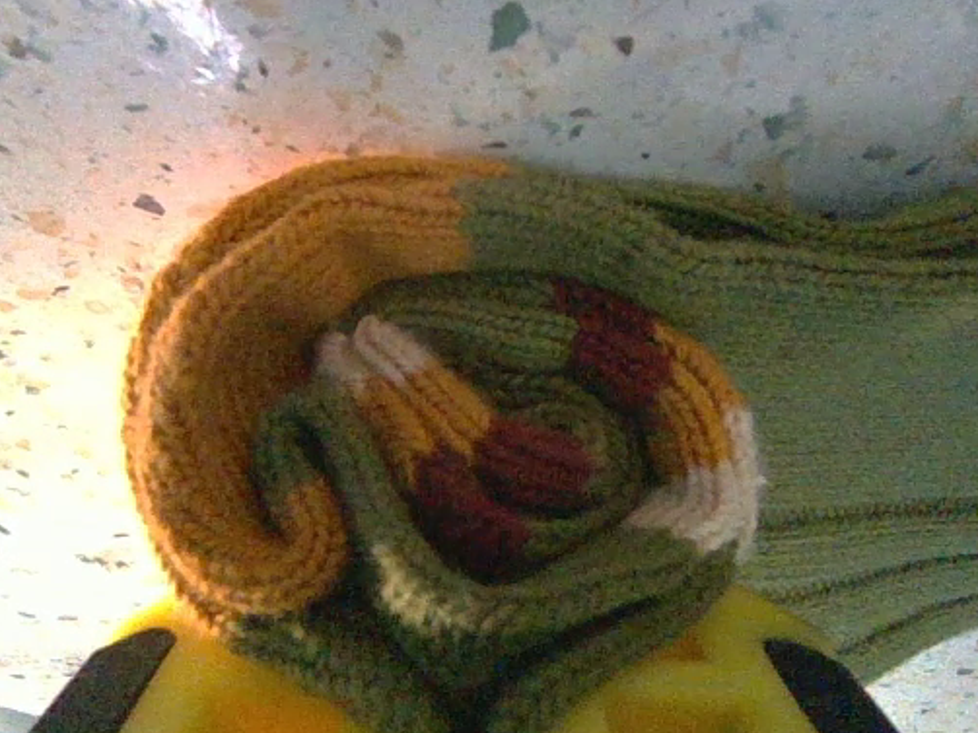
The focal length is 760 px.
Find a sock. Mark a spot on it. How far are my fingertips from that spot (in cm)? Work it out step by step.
Where the fingertips would meet: at (465, 549), depth: about 9.3 cm
Sock: at (448, 403), depth: about 7.1 cm
Forward = object depth - fingertip depth = 7.1 - 9.3 = -2.2 cm
Right of the fingertips: about -0.2 cm
Down from the fingertips: about -2.2 cm
Total distance = sqrt(forward^2 + right^2 + down^2) = sqrt((-2.2)^2 + (-0.2)^2 + (-2.2)^2) = 3.1 cm
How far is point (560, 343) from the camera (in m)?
0.07
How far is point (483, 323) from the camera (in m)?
0.07
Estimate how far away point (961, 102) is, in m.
0.07
